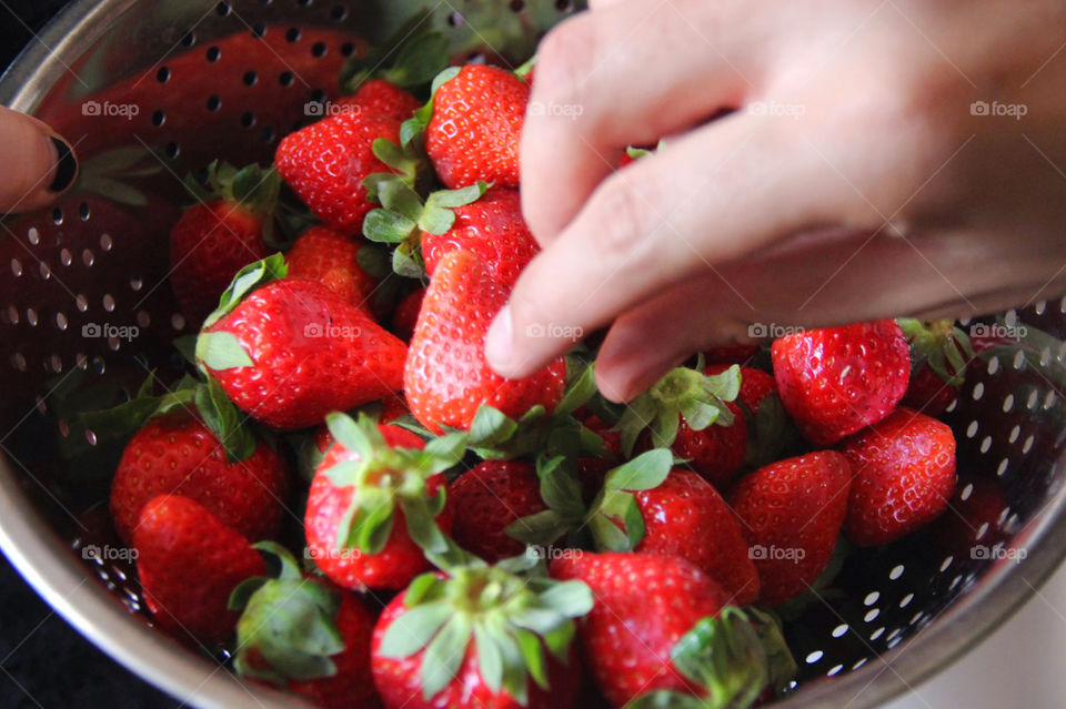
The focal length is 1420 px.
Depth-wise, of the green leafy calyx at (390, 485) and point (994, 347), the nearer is the green leafy calyx at (390, 485).
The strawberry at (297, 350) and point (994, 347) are 7 in apart.
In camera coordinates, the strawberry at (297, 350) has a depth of 12 in.
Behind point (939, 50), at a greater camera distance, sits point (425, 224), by 5 in.
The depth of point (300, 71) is 15 in.
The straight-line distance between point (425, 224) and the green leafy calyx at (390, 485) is 4 in.
